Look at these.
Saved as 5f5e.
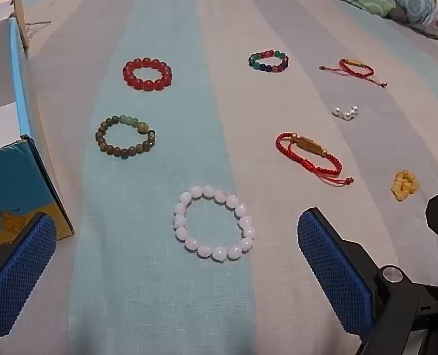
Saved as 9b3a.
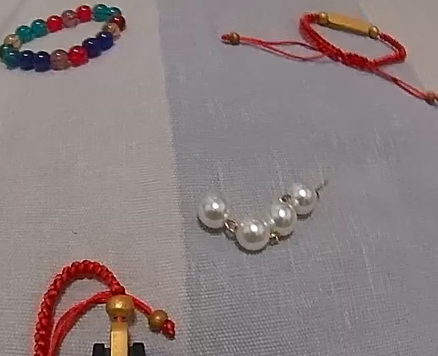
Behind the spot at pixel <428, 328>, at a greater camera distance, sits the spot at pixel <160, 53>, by 7.6 centimeters.
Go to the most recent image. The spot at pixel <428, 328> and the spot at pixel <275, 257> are 6.3 centimeters apart.
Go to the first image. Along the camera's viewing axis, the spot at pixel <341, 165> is 31.0 centimeters out.
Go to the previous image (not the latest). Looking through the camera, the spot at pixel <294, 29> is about 55.0 centimeters away.
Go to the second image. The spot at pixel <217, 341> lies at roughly 11.6 centimeters from the camera.
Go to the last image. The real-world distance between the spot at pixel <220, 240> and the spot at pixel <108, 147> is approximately 5.8 centimeters.
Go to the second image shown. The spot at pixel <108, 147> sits 15.8 centimeters from the camera.
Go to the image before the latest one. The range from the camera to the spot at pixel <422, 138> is 36.1 centimeters.
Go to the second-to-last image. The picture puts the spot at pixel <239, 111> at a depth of 34.9 centimeters.
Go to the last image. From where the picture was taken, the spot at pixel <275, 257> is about 13.6 centimeters away.
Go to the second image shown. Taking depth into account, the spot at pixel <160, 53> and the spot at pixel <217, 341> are 14.4 centimeters apart.
